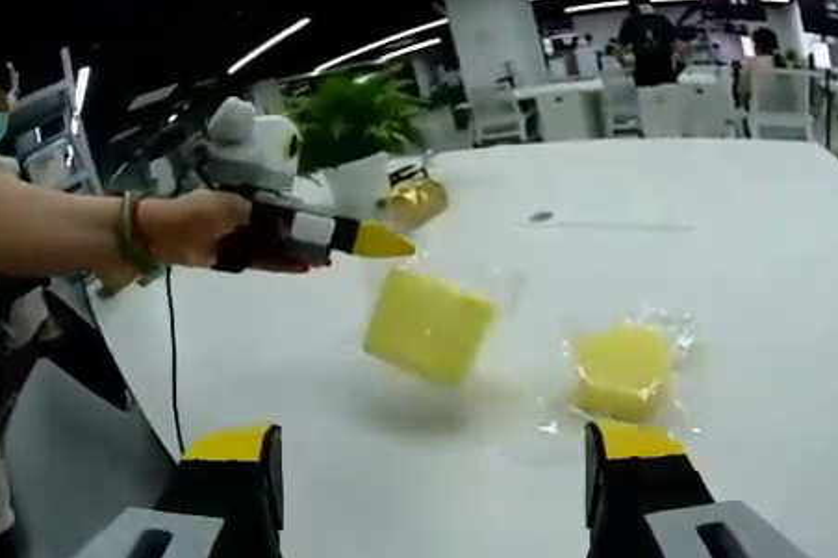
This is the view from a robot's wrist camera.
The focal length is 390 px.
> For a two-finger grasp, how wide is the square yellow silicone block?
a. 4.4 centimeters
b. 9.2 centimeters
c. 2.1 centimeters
b. 9.2 centimeters
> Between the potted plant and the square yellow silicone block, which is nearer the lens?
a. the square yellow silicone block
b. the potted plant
a. the square yellow silicone block
